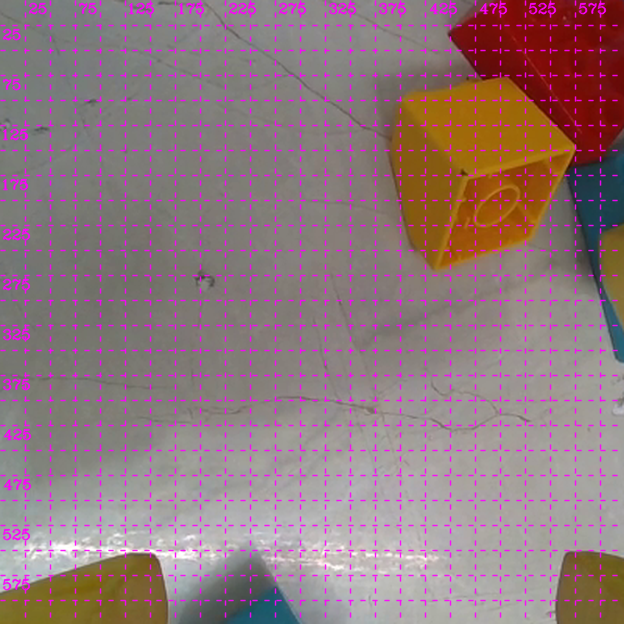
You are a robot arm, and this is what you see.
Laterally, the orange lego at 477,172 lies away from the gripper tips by 25 mm right.
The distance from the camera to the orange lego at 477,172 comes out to 130 mm.
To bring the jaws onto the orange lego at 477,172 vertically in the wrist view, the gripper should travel 50 mm up.
